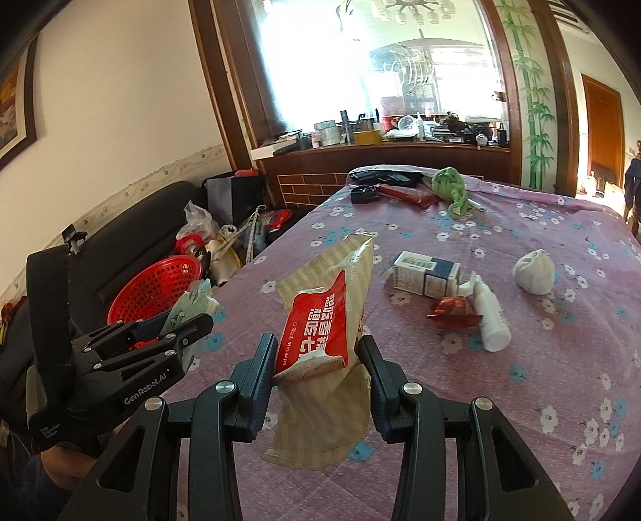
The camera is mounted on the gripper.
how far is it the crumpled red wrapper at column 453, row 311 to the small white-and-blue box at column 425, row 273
about 2.7 inches
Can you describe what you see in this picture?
My black gripper is at a striped packet with a red label over a floral-covered surface scattered with small items, with a sofa on the left and a big mirror behind.
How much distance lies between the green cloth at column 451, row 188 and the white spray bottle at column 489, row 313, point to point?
about 13.9 inches
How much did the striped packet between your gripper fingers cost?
I can't tell its price from a photo.
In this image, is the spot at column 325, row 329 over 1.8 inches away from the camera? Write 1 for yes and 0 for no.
1
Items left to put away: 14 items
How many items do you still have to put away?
I still have 14 items to put away.
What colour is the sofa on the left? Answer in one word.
Black
